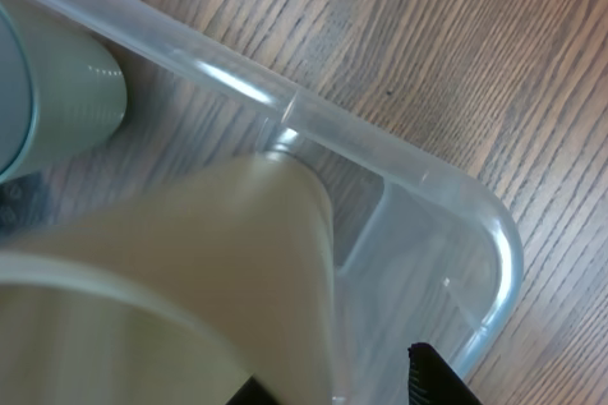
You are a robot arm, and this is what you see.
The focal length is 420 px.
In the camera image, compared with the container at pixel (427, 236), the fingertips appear lower.
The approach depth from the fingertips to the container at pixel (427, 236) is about 14 centimetres.
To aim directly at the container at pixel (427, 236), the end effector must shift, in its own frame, down.
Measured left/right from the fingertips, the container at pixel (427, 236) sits 4 centimetres right.
